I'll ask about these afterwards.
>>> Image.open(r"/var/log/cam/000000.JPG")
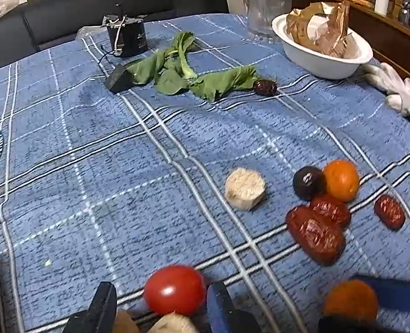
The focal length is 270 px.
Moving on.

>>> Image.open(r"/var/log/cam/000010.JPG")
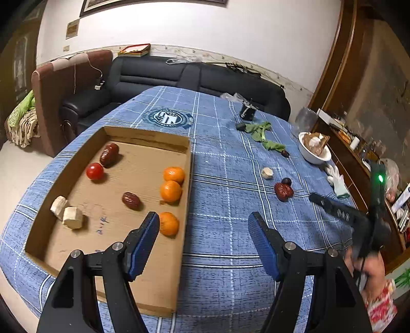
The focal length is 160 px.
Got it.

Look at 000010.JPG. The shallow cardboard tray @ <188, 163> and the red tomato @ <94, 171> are 16.4 cm apart.
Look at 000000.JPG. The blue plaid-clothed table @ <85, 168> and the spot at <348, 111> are 28.6 cm apart.
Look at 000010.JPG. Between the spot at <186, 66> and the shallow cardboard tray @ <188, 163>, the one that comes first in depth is the shallow cardboard tray @ <188, 163>.
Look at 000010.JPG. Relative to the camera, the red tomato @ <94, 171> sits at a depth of 21.3 cm.
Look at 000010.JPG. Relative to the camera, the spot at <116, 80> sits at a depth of 119.7 cm.
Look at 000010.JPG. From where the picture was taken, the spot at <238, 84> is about 121.8 cm away.
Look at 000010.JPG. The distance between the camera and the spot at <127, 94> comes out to 122.4 cm.
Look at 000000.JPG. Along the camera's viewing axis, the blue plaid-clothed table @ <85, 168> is 21.3 cm out.
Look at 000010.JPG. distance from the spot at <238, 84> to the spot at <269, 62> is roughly 48.1 cm
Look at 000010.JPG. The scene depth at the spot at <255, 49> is 115.0 cm.
